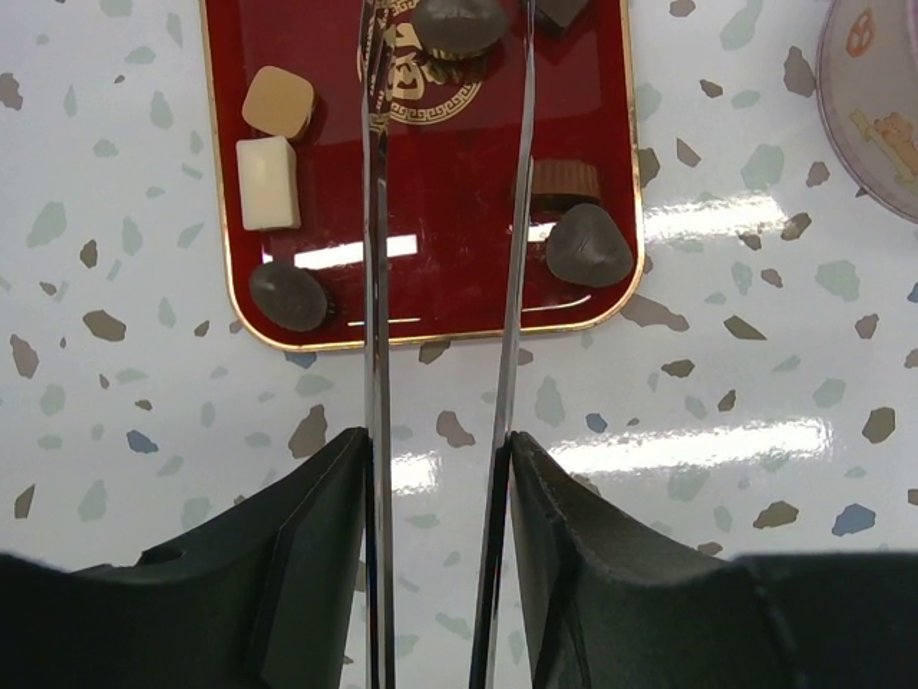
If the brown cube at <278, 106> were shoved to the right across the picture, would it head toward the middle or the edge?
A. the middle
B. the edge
A

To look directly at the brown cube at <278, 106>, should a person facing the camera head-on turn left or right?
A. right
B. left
A

